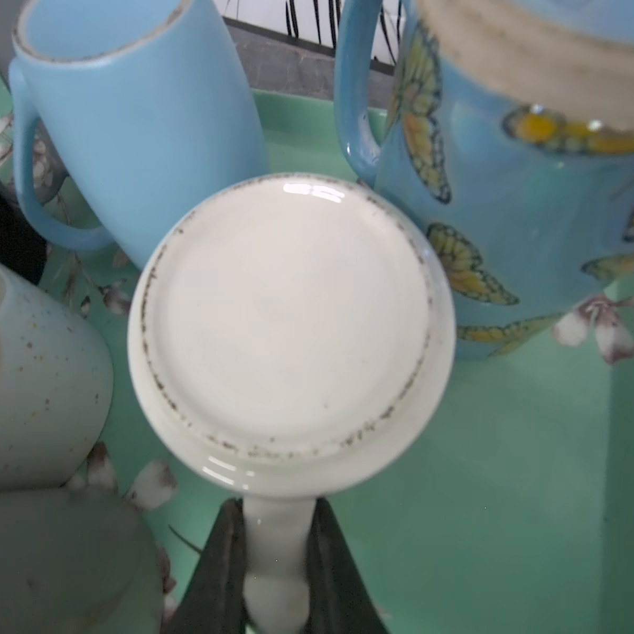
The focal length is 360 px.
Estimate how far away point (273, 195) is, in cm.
9.5
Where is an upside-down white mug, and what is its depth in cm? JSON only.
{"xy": [289, 328], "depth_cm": 8.1}
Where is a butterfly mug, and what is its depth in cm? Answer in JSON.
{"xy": [519, 231], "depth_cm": 8.2}
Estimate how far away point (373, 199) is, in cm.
9.1
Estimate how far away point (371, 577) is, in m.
0.13
